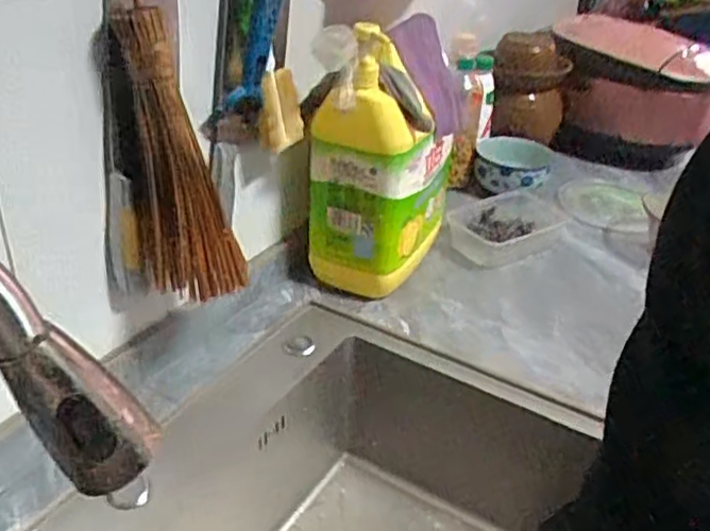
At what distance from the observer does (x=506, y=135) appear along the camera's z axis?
1.181 m

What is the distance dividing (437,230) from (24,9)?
611 millimetres

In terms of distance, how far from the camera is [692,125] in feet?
3.989

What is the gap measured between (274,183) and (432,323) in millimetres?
254

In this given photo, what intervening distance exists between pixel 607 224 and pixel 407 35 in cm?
46.7

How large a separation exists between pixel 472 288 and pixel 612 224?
0.290m

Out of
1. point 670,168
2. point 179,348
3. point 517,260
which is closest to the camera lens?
point 179,348

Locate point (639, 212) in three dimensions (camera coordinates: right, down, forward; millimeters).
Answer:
(447, -83, 1118)

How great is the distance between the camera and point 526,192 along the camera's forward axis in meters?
1.072

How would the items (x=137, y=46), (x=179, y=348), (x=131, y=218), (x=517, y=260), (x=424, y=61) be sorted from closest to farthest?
(x=137, y=46) → (x=131, y=218) → (x=179, y=348) → (x=424, y=61) → (x=517, y=260)

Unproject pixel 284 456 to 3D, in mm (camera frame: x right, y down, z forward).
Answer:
(-86, 232, 864)

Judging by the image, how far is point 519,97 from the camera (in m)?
1.175

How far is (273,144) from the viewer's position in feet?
2.590

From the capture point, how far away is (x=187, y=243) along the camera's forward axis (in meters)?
0.673

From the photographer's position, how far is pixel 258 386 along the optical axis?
0.820m

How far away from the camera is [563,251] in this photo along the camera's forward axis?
992 mm

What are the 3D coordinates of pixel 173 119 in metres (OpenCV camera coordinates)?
(-0.160, -0.129, 0.627)

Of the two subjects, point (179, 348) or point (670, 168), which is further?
point (670, 168)

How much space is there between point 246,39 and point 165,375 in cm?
37.3

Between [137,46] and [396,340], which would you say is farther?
[396,340]

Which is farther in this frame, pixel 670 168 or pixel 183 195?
pixel 670 168

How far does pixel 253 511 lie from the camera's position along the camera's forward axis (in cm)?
81.2

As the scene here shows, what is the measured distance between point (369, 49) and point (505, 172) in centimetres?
39.8
